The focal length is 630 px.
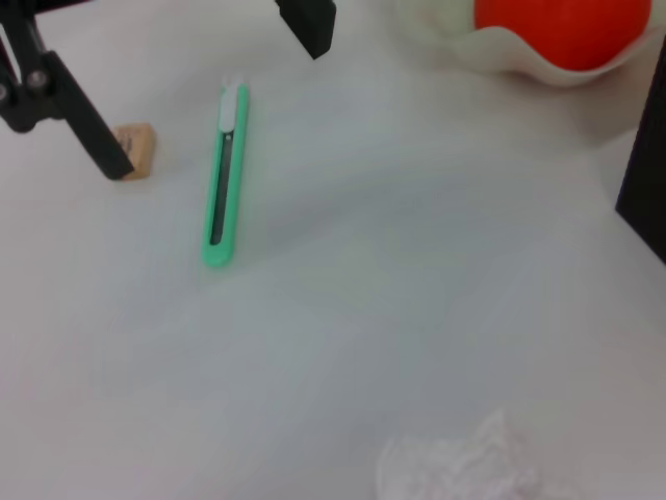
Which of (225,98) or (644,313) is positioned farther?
(225,98)

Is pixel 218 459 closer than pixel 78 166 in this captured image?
Yes

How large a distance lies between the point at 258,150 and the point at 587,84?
177 mm

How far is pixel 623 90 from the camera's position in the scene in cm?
32.2

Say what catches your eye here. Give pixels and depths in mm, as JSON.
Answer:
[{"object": "knife", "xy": [225, 173], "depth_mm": 337}]

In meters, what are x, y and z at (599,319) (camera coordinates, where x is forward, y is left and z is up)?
(0.261, -0.107, -0.028)

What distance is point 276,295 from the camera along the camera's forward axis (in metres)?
0.298

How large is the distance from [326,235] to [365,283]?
0.115ft

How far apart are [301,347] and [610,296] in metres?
0.133

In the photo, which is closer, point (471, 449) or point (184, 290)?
point (471, 449)

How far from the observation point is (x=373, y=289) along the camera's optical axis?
28.9 cm

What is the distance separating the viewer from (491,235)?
0.292 meters

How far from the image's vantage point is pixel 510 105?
33.1cm

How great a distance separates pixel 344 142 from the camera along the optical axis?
1.117 feet

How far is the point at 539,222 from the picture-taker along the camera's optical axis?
291 mm

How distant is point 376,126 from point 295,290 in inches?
4.15

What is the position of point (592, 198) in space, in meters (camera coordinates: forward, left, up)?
(0.292, -0.116, 0.024)

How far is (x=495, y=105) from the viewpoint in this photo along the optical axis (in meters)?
0.333
